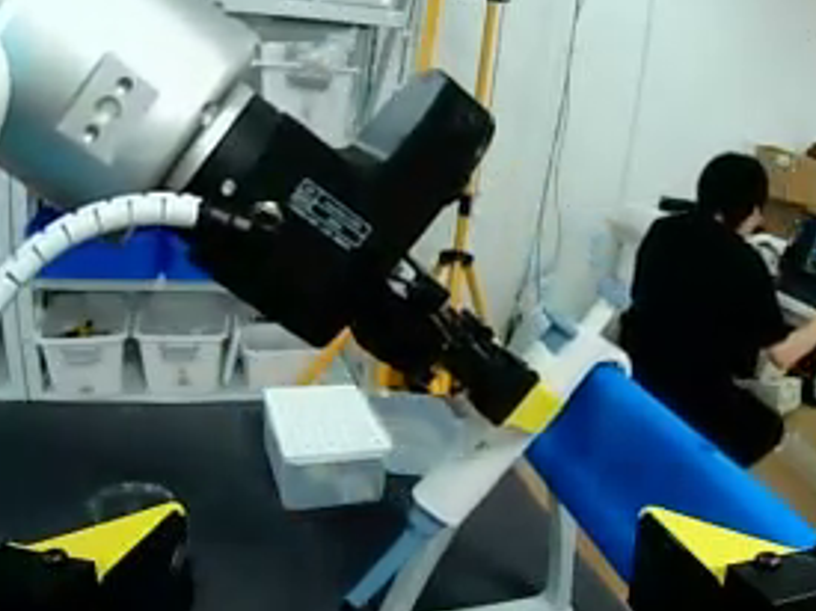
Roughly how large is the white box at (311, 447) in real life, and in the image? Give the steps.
Physical size ≈ 11.4 cm
Edge pixels: (269, 450), (390, 443)
Apparent size = sqrt((390 - 269)^2 + (450 - 443)^2) = 121 px
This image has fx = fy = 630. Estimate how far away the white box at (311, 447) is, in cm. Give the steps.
Distance = focal length * physical size / apparent size = 630 * 11.4 / 121 = 59.4 cm
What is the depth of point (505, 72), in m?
2.40
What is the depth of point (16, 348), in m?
1.69
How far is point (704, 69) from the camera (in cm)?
271.0
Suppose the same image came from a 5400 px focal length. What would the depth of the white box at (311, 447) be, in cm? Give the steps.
Distance = focal length * physical size / apparent size = 5400 * 11.4 / 121 = 508.8 cm
